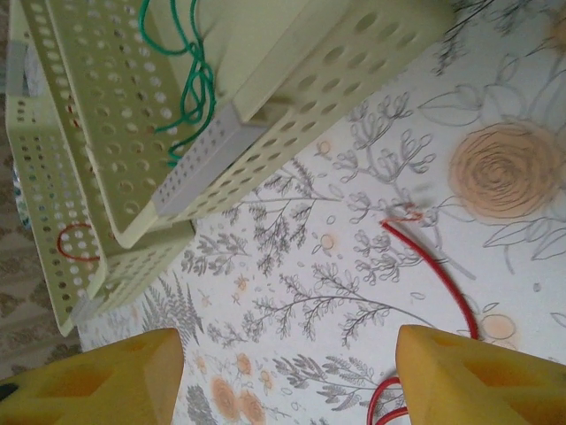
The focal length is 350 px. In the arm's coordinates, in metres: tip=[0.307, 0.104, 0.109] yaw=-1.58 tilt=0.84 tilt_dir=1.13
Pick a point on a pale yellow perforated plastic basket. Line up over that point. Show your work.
Pale yellow perforated plastic basket: at (93, 44)
Where the gripper would land: (434, 268)
Offset right in the picture ~ -0.229 m
Offset up in the picture ~ 0.142 m
Picture right, in the arm's axes = (cos(yaw), sin(yaw)) = (cos(-1.58), sin(-1.58)) = (-0.009, -1.000)
Picture up, in the arm's axes = (-sin(yaw), cos(yaw)) = (1.000, -0.009)
Move = offset right * picture right + offset up * picture up = -0.229 * (-0.009, -1.000) + 0.142 * (1.000, -0.009) = (0.144, 0.228) m
New position = tip + move = (0.307, 0.104) + (0.144, 0.228) = (0.451, 0.332) m
Length of the move = sqrt(0.144**2 + 0.228**2) = 0.270 m
Lined up before moving (within 0.02 m)? 0.270 >= 0.02, so no
